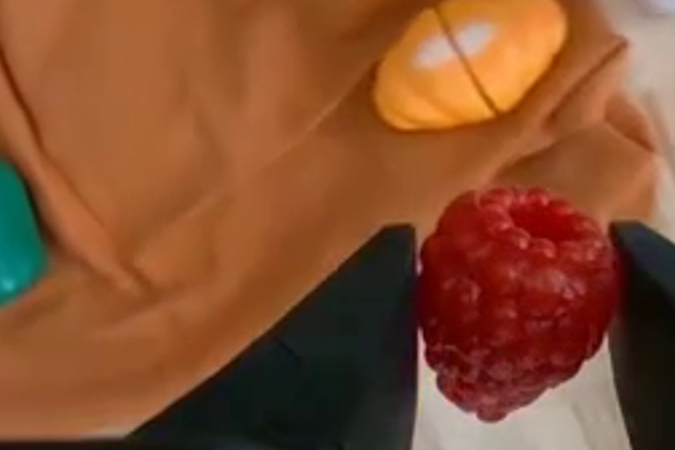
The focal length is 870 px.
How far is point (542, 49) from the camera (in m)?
0.31
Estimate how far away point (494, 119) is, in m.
0.32
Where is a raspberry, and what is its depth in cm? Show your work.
Pixel: (520, 279)
Endpoints: (445, 394), (570, 206)
Apparent span = √((570 - 445)² + (394 - 206)²) = 226 px
Real span ≈ 2.5 cm
Distance from the camera = focal length × real span / apparent span = 870 × 2.5 / 226 = 9.6 cm
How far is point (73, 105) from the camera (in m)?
0.33
